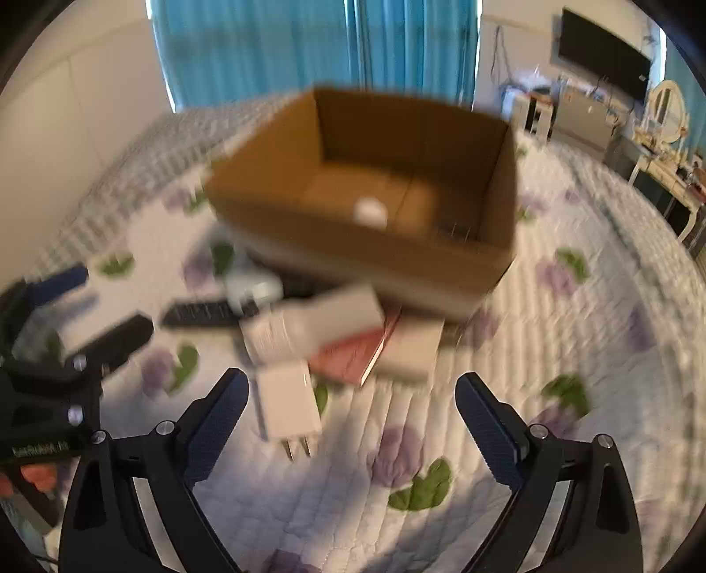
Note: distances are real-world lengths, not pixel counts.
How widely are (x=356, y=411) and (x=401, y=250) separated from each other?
11.7cm

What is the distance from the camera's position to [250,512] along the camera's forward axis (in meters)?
0.134

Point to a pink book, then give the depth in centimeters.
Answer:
[353,355], 18.5 centimeters

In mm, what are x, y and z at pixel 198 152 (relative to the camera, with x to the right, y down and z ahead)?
(-237, -222, 327)

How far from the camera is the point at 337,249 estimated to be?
6.71 inches

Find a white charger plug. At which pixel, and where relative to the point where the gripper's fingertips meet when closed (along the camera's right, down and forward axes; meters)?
[289, 406], offset (-0.044, 0.039, 0.043)

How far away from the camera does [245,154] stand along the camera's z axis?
0.659 ft

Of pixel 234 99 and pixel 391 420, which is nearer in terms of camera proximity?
pixel 391 420

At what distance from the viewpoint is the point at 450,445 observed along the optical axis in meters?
0.159

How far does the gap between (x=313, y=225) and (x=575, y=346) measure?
0.211 m

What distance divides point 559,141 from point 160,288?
6.295 feet

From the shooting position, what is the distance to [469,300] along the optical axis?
16.3 cm

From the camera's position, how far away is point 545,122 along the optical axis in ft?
3.387

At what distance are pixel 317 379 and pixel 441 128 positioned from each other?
0.271 m

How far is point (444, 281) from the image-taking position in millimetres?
156

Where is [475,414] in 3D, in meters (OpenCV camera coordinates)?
(0.045, 0.044, 0.087)

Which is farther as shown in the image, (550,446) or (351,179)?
(351,179)

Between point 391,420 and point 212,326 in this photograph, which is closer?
point 391,420

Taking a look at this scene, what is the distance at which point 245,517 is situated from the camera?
0.430 ft
